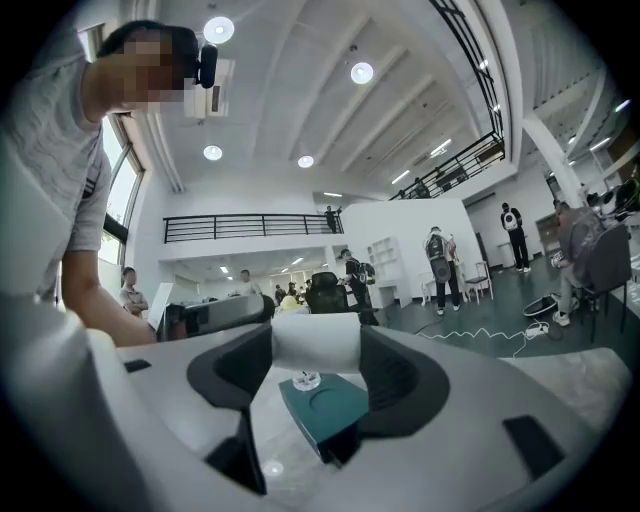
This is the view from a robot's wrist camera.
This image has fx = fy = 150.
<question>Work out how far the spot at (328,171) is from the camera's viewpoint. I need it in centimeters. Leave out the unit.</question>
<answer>690.0</answer>
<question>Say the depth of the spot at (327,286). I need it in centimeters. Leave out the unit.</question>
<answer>175.1</answer>
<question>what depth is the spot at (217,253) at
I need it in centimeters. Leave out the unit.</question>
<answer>389.5</answer>
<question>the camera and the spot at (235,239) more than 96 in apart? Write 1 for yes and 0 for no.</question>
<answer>1</answer>
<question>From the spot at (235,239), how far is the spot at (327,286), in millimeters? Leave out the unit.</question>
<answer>3686</answer>
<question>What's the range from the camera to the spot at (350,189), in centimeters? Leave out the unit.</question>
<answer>721.9</answer>
